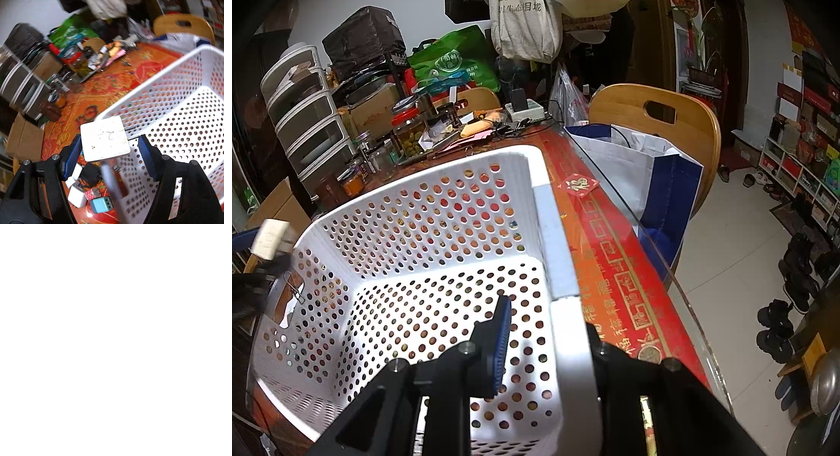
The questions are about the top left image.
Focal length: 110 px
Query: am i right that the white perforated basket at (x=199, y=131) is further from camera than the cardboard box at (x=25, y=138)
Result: nope
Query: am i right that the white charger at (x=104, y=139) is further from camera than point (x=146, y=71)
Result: nope
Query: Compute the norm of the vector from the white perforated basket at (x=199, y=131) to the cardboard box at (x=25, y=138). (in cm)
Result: roughly 74.3 centimetres
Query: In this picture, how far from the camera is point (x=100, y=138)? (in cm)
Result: roughly 12.1 centimetres
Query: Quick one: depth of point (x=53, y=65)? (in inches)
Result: roughly 32.5 inches
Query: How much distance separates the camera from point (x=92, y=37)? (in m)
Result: roughly 0.860 metres
